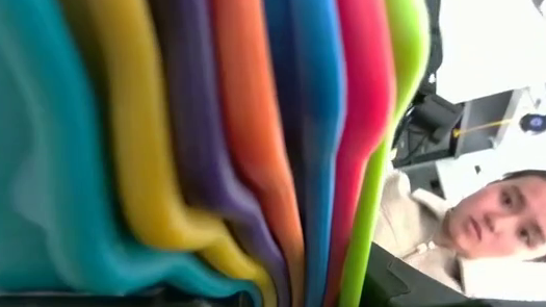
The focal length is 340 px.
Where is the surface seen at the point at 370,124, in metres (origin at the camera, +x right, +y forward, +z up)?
(0.019, 0.066, 0.006)

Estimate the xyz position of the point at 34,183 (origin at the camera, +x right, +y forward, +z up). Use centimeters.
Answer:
(-4.1, 5.6, -0.5)

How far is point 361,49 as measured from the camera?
0.062m

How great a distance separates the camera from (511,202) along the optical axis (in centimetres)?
55.7

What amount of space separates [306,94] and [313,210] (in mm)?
23

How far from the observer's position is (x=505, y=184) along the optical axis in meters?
0.574

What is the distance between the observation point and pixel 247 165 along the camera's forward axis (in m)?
0.061

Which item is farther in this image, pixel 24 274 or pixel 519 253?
pixel 519 253

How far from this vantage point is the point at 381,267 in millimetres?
70

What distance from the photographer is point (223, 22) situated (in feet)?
0.186

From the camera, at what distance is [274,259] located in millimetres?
68

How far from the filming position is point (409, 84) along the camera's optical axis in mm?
67

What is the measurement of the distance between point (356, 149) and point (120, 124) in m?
0.044

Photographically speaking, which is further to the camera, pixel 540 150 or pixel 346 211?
pixel 540 150

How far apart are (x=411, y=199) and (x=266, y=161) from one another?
2.368 ft

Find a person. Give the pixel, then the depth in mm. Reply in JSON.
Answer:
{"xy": [502, 223], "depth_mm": 555}

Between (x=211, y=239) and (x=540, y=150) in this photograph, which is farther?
(x=540, y=150)

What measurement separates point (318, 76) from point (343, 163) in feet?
0.059
